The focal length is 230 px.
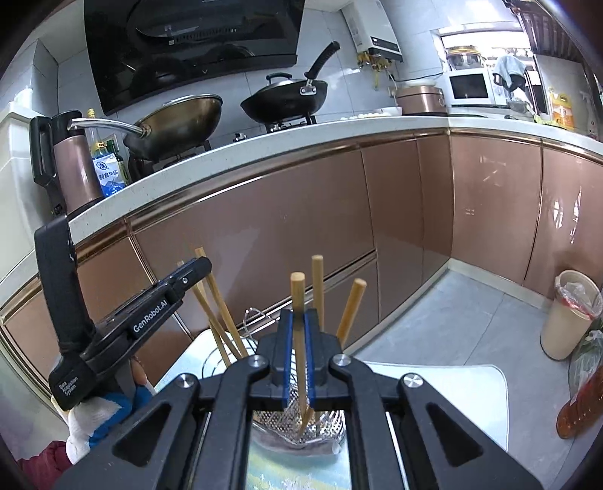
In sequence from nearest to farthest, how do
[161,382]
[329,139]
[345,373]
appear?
[345,373], [161,382], [329,139]

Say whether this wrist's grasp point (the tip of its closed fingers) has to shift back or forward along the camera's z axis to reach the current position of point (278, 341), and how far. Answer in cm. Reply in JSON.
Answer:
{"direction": "back", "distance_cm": 3.3}

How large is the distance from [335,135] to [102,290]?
0.61 metres

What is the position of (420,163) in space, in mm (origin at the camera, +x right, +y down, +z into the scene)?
(422, -315, 681)

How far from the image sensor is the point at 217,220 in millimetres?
422

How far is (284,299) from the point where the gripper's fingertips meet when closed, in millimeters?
436

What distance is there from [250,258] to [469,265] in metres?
1.08

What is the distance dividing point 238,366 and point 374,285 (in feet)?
2.32

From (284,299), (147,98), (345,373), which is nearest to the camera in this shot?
(345,373)

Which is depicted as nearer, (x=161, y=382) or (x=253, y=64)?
(x=161, y=382)

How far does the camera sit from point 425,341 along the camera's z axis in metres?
0.78

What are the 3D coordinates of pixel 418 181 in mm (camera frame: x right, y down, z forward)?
(419, -254, 700)

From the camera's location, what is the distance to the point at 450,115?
1000 millimetres

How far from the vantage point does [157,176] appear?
13.07 inches

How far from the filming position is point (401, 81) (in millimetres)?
1160

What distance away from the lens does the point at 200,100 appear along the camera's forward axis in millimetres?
452

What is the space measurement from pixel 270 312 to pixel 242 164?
341mm

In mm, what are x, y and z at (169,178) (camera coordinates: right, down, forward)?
(-226, -133, 345)

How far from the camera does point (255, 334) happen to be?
530 millimetres

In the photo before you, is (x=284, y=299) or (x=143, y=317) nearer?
(x=143, y=317)

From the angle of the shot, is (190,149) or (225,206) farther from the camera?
(190,149)

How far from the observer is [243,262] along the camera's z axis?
477 mm

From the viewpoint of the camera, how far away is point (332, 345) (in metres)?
0.10

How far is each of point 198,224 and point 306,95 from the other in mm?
517

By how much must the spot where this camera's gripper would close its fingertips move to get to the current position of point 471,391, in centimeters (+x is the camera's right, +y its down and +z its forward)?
(23.9, 15.4, 8.2)

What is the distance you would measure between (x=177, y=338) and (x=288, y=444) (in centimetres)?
37.3

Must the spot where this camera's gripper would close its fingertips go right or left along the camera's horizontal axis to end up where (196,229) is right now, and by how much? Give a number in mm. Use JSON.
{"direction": "left", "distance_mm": 194}
